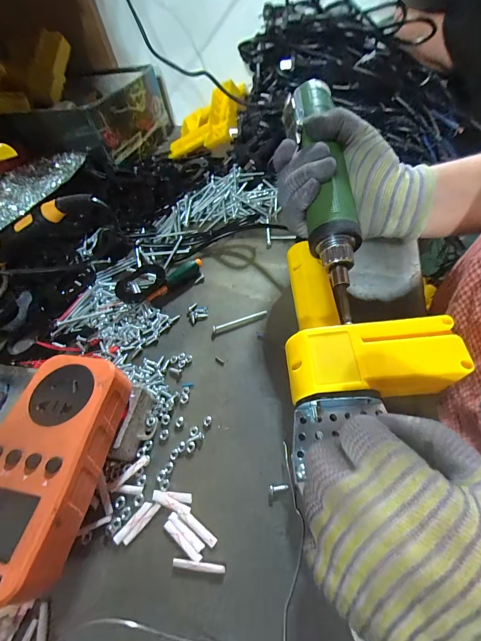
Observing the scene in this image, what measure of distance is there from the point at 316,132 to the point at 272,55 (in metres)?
0.320

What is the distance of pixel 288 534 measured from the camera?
18.2 cm

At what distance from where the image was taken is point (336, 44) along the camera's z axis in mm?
434

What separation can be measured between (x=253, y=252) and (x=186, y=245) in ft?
0.292

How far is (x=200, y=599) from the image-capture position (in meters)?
0.168

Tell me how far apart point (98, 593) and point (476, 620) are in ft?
0.624

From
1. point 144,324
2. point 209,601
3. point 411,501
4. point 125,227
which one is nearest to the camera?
point 411,501

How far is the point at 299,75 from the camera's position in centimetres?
44.3

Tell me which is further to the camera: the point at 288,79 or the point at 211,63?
the point at 211,63

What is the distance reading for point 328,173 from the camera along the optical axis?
9.18 inches

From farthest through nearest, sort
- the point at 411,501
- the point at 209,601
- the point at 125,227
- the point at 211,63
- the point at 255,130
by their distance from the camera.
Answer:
the point at 211,63
the point at 255,130
the point at 125,227
the point at 209,601
the point at 411,501

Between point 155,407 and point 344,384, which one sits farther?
point 155,407

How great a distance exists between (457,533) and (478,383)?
0.366 ft

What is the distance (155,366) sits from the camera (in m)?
0.269

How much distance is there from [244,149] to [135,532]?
1.502 feet

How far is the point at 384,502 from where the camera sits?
0.404 feet

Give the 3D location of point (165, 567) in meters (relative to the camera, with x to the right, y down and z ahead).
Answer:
(-0.046, 0.152, 0.181)

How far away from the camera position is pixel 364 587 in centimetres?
12.3

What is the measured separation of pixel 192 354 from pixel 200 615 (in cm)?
17.4

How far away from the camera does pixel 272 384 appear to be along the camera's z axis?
252 millimetres

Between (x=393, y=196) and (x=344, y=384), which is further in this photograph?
(x=393, y=196)

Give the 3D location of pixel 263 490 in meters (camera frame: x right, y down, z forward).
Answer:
(0.015, 0.115, 0.199)

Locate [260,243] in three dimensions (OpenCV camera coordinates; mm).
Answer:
(25, -98, 372)
